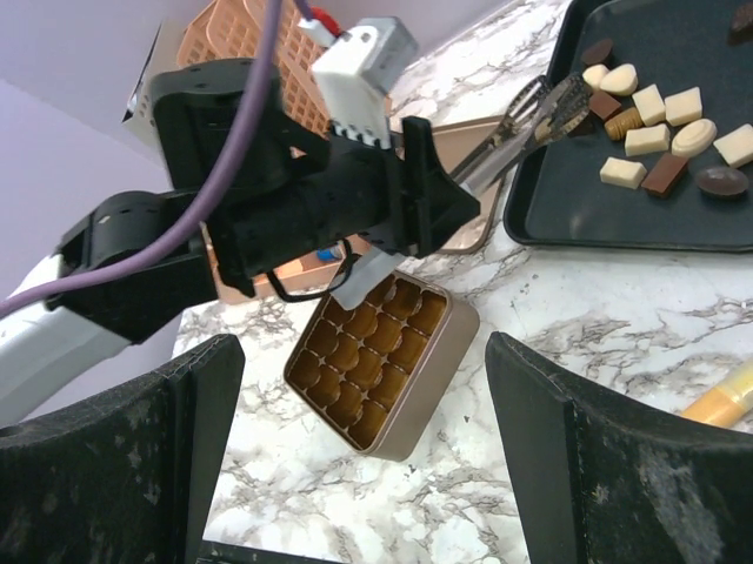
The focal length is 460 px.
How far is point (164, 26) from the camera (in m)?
0.638
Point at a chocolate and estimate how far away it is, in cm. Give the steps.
Position in the image: (671, 169)
Opposite edges: (651, 194), (678, 156)
Apparent size = sqrt((678 - 651)**2 + (194 - 156)**2) = 47 px
Physical size ~ 4.0 cm
Depth = focal length * physical size / apparent size = 460 * 4.0 / 47 = 39.1 cm
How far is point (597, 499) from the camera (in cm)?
7.3
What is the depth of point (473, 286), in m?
0.508
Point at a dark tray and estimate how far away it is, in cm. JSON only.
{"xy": [673, 40], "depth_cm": 46.4}
